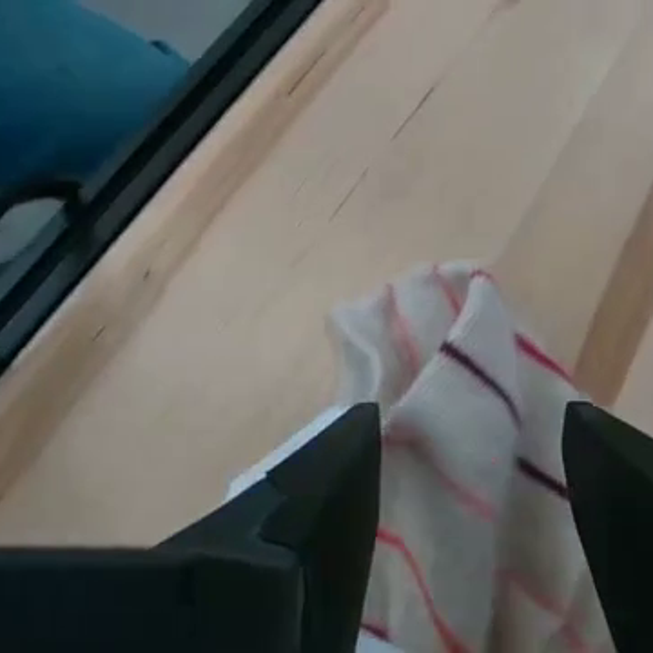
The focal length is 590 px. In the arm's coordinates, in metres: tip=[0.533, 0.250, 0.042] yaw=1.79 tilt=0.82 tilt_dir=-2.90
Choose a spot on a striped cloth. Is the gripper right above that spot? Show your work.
Striped cloth: pixel (479, 581)
Spot straight below the gripper: (465, 451)
Gap right in the picture ≈ 0.003 m
Gap up in the picture ≈ -0.025 m
Picture right, in the arm's axes = (cos(yaw), sin(yaw)) = (cos(1.79), sin(1.79)) = (-0.217, 0.976)
Picture up, in the arm's axes = (-sin(yaw), cos(yaw)) = (-0.976, -0.217)
Move = gap right × picture right + gap up × picture up = 0.003 × (-0.217, 0.976) + (-0.025) × (-0.976, -0.217) = (0.024, 0.008) m
Goal = tip + move = (0.533, 0.250) + (0.024, 0.008) = (0.557, 0.258) m
Distance to move = √(0.024² + 0.008²) = 0.025 m
Lined up (within 0.02 m)? 0.025 ≥ 0.02, so no
